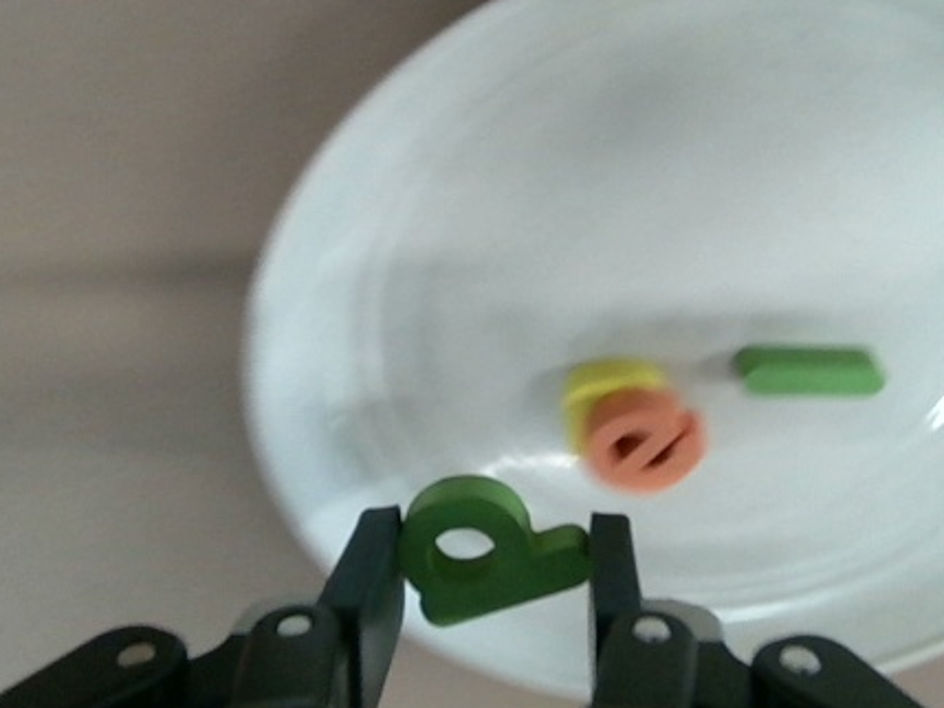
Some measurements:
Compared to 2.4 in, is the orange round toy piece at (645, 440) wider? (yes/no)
no
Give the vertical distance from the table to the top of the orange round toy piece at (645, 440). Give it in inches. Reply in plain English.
Its top is 0.6 in up.
